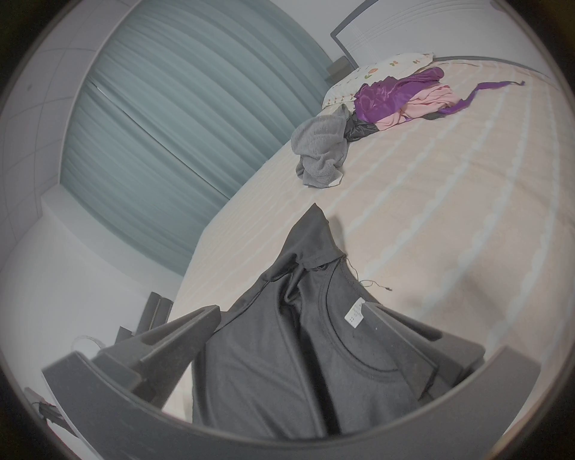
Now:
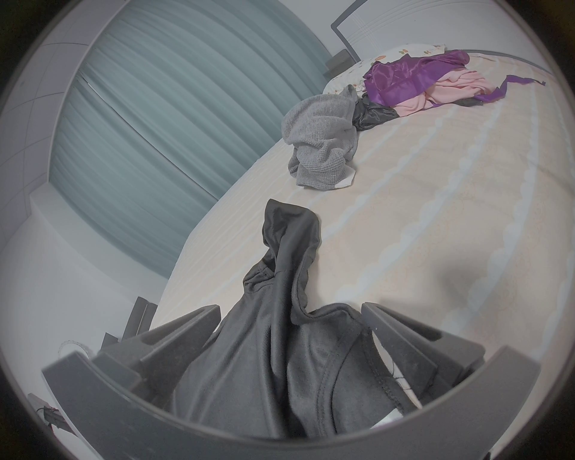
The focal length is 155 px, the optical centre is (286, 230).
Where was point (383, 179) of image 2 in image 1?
[358, 180]
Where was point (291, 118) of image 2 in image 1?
[298, 135]
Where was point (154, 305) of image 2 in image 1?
[168, 301]
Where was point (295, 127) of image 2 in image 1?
[301, 142]
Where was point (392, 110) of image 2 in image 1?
[374, 126]
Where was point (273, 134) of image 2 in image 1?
[279, 137]
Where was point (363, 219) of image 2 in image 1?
[344, 205]
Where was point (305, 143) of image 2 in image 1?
[309, 156]
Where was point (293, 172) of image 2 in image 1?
[299, 175]
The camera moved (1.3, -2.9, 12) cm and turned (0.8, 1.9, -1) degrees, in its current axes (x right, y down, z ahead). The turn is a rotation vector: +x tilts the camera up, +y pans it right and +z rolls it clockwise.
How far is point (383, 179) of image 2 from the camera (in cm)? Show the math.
Same point in image 1: (358, 180)
Lens distortion: too large to triangulate
Estimated depth: about 17.8 cm
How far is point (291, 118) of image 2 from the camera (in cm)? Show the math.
Same point in image 1: (298, 135)
Lens distortion: too large to triangulate
Estimated depth: about 28.1 cm
